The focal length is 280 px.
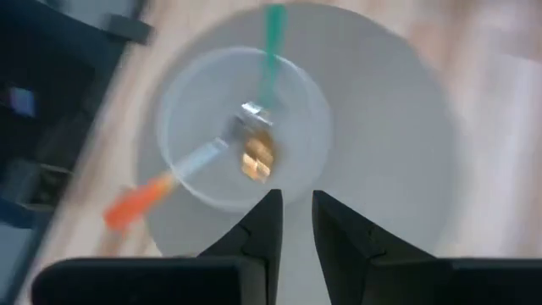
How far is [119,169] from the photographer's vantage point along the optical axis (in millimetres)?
318

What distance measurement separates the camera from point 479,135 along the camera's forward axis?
32.4cm

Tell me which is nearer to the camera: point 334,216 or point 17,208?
point 334,216

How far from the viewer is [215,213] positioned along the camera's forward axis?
30.9 centimetres

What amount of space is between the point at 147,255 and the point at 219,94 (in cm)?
20.1

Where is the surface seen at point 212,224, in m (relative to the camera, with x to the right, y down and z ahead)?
(-0.066, 0.079, 0.307)

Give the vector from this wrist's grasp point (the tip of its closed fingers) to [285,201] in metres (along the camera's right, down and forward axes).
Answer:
(0.006, 0.035, 0.201)

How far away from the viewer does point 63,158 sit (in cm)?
32.1

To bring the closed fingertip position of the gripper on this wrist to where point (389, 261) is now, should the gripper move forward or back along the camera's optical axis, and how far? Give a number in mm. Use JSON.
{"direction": "back", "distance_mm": 54}

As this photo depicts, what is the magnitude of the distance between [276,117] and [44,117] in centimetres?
27.9

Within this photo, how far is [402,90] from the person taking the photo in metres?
0.333

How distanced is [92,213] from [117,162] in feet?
0.208

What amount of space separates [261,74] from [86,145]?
0.224 m

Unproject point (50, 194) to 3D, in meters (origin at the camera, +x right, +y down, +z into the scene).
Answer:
(-0.255, 0.047, 0.314)

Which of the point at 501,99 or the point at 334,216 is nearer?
the point at 334,216

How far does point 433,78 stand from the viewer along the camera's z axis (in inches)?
13.20

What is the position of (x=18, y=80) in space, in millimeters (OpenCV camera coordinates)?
(-313, -91, 337)

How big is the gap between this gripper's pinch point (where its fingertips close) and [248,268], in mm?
72

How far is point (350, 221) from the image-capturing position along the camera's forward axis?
0.252 feet

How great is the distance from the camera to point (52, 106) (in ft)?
1.084

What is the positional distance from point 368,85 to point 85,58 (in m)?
0.353

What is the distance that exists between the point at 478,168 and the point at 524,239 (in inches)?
3.54

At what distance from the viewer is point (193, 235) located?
11.99 inches

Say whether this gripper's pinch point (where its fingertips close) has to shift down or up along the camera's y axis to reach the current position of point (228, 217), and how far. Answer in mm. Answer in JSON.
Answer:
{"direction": "down", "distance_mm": 52}

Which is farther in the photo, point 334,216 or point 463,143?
point 463,143
